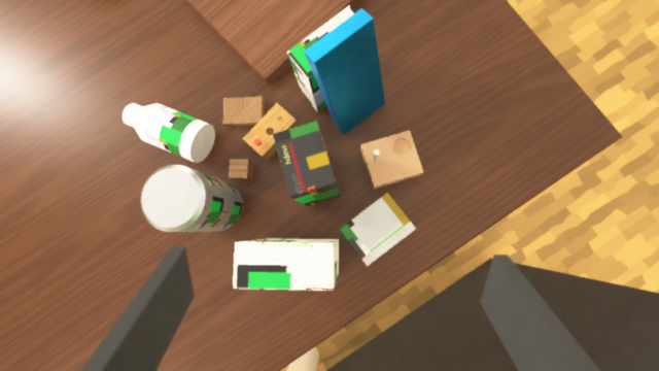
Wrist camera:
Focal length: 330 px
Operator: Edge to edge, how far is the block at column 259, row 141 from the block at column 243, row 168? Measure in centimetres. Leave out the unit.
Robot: 1.4
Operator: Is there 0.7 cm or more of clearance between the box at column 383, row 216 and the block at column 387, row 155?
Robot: yes
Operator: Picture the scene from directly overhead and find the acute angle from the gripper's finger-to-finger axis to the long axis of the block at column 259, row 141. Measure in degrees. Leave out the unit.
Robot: 49
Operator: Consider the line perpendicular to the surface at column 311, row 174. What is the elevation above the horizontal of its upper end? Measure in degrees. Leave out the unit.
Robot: 90
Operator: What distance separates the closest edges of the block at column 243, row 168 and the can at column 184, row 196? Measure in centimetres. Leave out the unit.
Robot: 0.6
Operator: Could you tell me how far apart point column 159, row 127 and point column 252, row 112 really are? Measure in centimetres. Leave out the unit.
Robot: 11.6
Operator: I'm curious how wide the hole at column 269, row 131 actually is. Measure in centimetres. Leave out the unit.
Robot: 1.0
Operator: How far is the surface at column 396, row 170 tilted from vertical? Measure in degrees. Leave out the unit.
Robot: 90
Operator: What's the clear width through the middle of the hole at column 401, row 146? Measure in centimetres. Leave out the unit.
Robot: 2.2
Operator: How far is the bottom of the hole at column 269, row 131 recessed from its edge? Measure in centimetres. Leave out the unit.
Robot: 0.8
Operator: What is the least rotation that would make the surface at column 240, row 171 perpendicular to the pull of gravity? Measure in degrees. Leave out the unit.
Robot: 0
